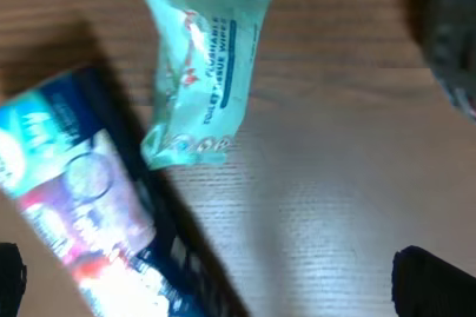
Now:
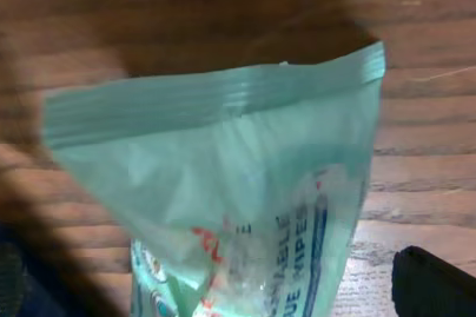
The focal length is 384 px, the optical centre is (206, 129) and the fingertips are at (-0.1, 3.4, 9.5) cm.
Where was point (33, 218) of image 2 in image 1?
[107, 68]
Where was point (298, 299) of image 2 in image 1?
[223, 62]
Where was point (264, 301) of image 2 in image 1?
[207, 53]
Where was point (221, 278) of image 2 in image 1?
[193, 41]
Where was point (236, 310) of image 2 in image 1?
[198, 64]
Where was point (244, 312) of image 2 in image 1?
[201, 64]
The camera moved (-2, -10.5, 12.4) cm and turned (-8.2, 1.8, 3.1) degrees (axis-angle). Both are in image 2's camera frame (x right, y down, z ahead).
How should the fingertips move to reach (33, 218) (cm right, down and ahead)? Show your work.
Match in image 1: (107, 68)
Lens distortion: small
Without the rotation = (107, 68) rotated by (8.2, -1.8, -3.1) degrees = (86, 15)
Disparity in y = 15 − 218 = -203 px
Pixels from centre = 15 − 129 = -114 px
Depth = (focal length × move down − pixels from centre × move ahead) ÷ disparity = (384 × (-10.5) − (-114) × 12.4) ÷ (-203) = (-4032 − (-1413.6)) ÷ (-203) = -2618.4 ÷ (-203) = 12.9 cm
Right of the camera = (x − centre x) × depth ÷ focal length = (33 − 206) × 12.9 ÷ 384 = -5.8 cm
Down from the camera = (y − centre y) × depth ÷ focal length = (218 − 129) × 12.9 ÷ 384 = 3.0 cm
Offset = (right, down, depth) − fingertips = (-5.8, 3.0, 12.9) − (-0.1, 3.4, 9.5) = (-5.7, -0.4, 3.4) cm
Between the fingers? no
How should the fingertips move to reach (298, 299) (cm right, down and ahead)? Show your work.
Match in image 1: (223, 62)
Lens distortion: small
Without the rotation = (223, 62) rotated by (8.2, -1.8, -3.1) degrees = (206, 3)
Disparity in y = 3 − 299 = -296 px
Pixels from centre = 3 − 129 = -126 px
Depth = (focal length × move down − pixels from centre × move ahead) ÷ disparity = (384 × (-10.5) − (-126) × 12.4) ÷ (-296) = (-4032 − (-1562.4)) ÷ (-296) = -2469.6 ÷ (-296) = 8.3 cm
Right of the camera = (x − centre x) × depth ÷ focal length = (298 − 206) × 8.3 ÷ 384 = 2.0 cm
Down from the camera = (y − centre y) × depth ÷ focal length = (299 − 129) × 8.3 ÷ 384 = 3.7 cm
Offset = (right, down, depth) − fingertips = (2.0, 3.7, 8.3) − (-0.1, 3.4, 9.5) = (2.1, 0.3, -1.2) cm
Between the fingers? maybe
